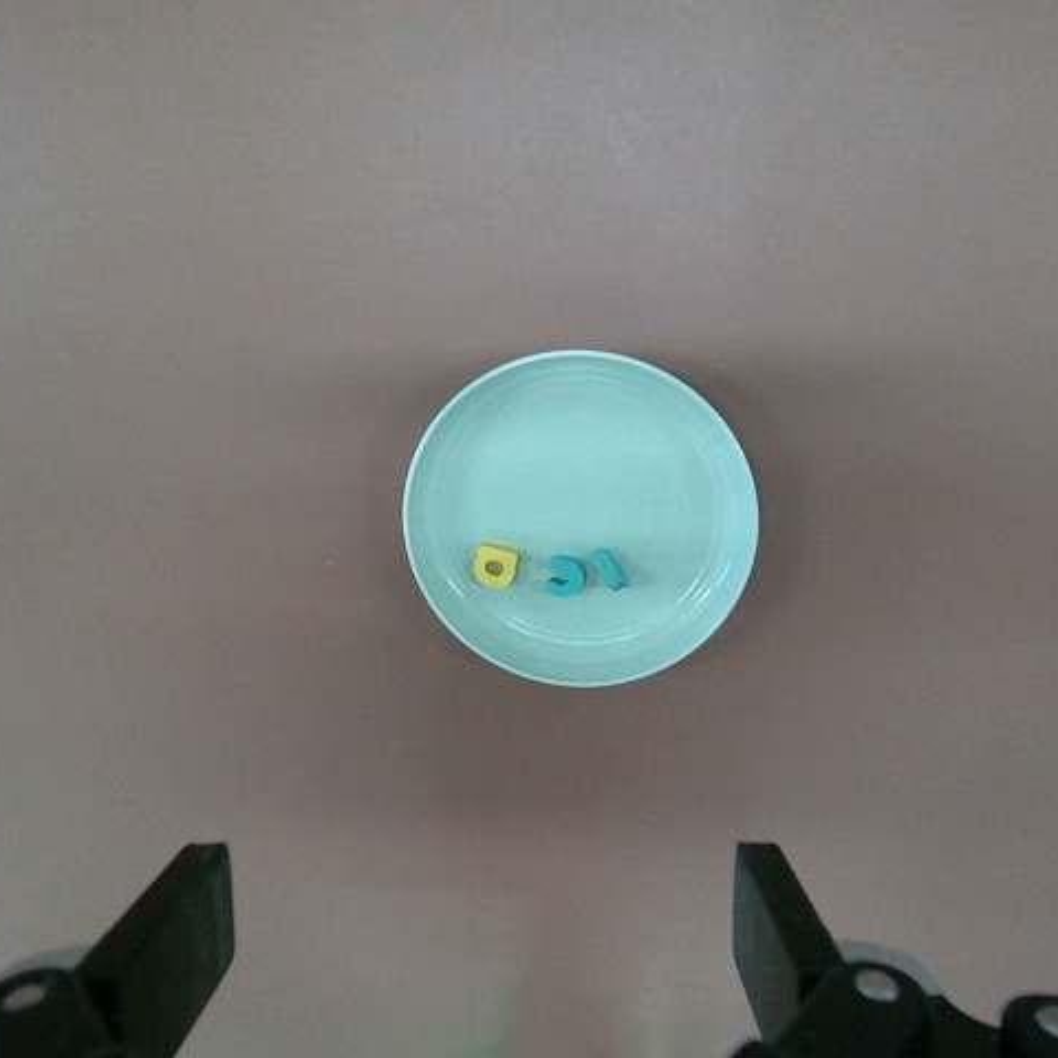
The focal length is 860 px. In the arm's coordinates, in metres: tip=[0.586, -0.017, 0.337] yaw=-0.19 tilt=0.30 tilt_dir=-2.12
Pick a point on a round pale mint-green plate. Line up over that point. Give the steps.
Round pale mint-green plate: pixel (574, 452)
Where the gripper would land: (584, 431)
Gap right in the picture ≈ -0.006 m
Gap up in the picture ≈ -0.012 m
Picture right, in the arm's axes = (cos(yaw), sin(yaw)) = (cos(-0.19), sin(-0.19)) = (0.982, -0.189)
Picture up, in the arm's axes = (-sin(yaw), cos(yaw)) = (0.189, 0.982)
Move = gap right × picture right + gap up × picture up = -0.006 × (0.982, -0.189) + (-0.012) × (0.189, 0.982) = (-0.008, -0.011) m
New position = tip + move = (0.586, -0.017) + (-0.008, -0.011) = (0.578, -0.028) m
Length of the move = √((-0.008)² + (-0.011)²) = 0.014 m
Lined up before moving (within 0.02 m)? 0.014 < 0.02, so yes
